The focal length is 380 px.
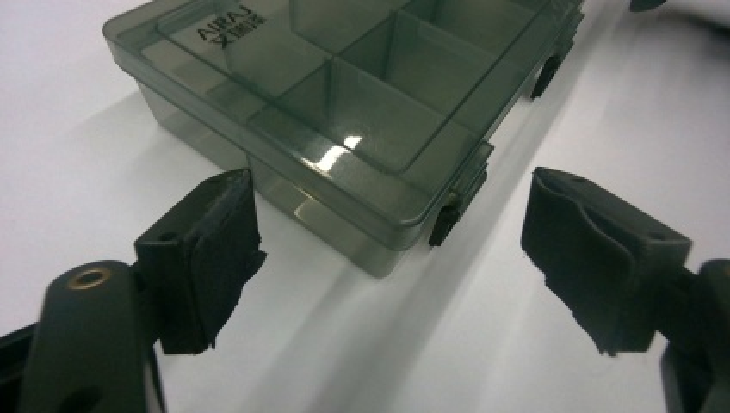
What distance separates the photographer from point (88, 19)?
0.207 meters

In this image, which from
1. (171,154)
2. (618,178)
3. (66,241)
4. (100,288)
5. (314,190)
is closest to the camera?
(100,288)

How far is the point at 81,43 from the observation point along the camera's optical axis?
0.195m

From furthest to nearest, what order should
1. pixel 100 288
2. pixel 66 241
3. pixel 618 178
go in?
pixel 618 178 → pixel 66 241 → pixel 100 288

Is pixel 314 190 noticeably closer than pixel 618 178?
Yes

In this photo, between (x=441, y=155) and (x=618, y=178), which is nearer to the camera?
(x=441, y=155)

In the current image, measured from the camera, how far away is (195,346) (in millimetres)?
72

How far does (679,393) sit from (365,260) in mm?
93

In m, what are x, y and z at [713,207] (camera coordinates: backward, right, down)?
(-0.181, 0.170, 0.000)

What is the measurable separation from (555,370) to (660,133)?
160mm

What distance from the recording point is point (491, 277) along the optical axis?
14.8cm

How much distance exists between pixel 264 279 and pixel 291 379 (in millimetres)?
36

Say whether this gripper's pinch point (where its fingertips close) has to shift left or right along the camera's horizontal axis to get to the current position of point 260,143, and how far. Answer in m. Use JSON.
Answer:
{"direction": "left", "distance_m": 0.043}

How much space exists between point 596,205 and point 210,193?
0.281 feet

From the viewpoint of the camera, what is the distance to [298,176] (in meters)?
0.117

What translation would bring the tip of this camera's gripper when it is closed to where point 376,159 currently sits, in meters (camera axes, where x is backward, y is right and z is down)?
(-0.004, -0.006, -0.017)

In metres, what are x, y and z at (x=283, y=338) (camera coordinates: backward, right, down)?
(-0.127, -0.028, 0.045)

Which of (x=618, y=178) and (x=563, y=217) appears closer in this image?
(x=563, y=217)

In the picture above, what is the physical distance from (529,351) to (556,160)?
0.329 ft

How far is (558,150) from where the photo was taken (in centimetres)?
19.2

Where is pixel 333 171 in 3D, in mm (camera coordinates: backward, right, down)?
(-111, -10, -11)

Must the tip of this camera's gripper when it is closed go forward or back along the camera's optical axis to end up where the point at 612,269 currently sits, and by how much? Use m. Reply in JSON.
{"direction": "back", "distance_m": 0.036}

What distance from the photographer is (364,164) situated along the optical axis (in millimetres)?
114

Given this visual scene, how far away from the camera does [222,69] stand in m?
0.132

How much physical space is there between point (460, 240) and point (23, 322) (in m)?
0.156

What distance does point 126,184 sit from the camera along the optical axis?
0.152 meters

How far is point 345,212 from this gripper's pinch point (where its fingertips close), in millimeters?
16
